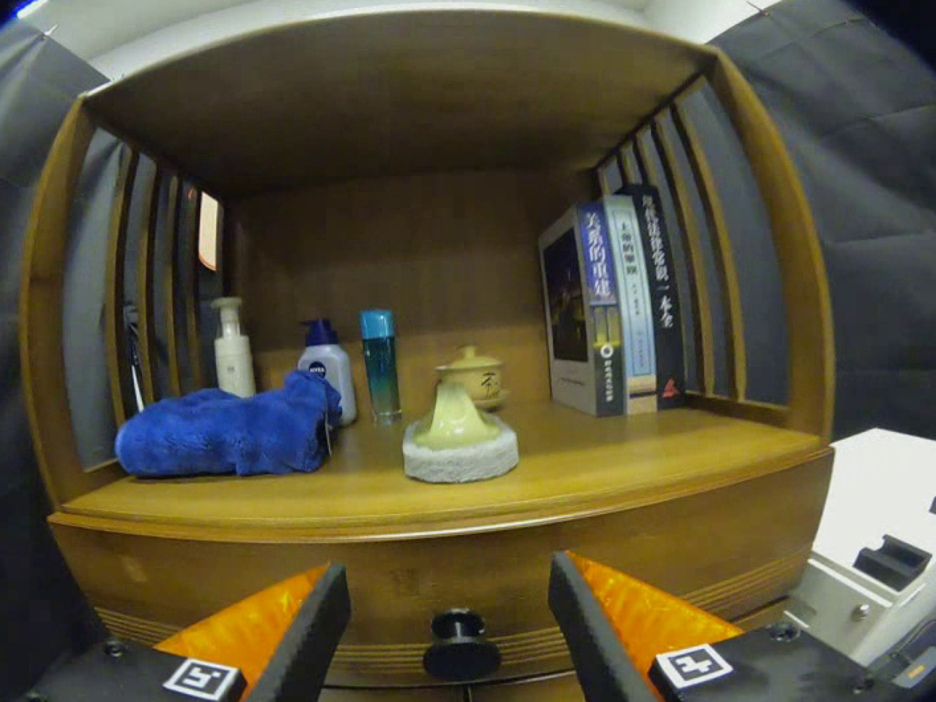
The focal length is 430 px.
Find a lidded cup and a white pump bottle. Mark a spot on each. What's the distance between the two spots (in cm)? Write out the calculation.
Lidded cup: at (475, 375), depth ≈ 49.5 cm
White pump bottle: at (232, 351), depth ≈ 48.7 cm
Offset in the image plane ≈ 29.6 cm
Depth offset = 49.5 − 48.7 = 0.8 cm
Straight-line distance = √(offset in the image plane² + depth offset²) = √(29.6² + 0.8²) = 29.6 cm
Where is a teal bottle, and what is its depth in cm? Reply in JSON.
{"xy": [381, 364], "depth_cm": 50.6}
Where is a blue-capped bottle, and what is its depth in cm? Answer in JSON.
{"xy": [326, 364], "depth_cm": 50.3}
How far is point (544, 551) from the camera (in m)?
0.211
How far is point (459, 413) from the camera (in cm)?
27.9
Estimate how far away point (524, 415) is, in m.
0.470
